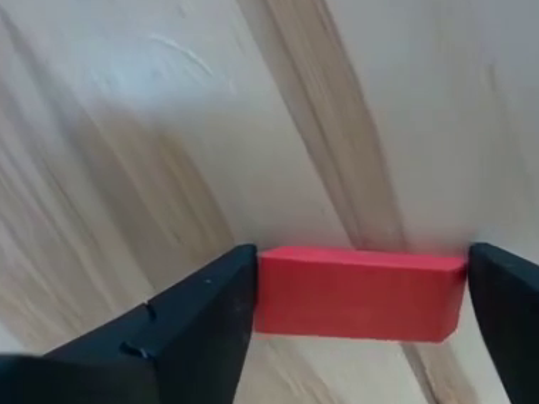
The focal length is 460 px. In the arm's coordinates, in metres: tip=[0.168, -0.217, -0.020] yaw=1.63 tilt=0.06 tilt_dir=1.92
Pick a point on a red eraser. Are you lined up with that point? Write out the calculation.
Red eraser: at (336, 292)
Going straight down, the gripper lands at: (364, 267)
Error right in the picture ≈ -0.007 m
Error up in the picture ≈ 0.001 m
Picture right, in the arm's axes = (cos(yaw), sin(yaw)) = (cos(1.63), sin(1.63)) = (-0.059, 0.998)
Picture up, in the arm's axes = (-sin(yaw), cos(yaw)) = (-0.998, -0.059)
Move = error right * picture right + error up * picture up = -0.007 * (-0.059, 0.998) + 0.001 * (-0.998, -0.059) = (-0.001, -0.007) m
Goal = tip + move = (0.168, -0.217) + (-0.001, -0.007) = (0.167, -0.224) m
Distance to move = sqrt((-0.001)^2 + (-0.007)^2) = 0.007 m
Lined up (within 0.02 m)? 0.007 < 0.02, so yes
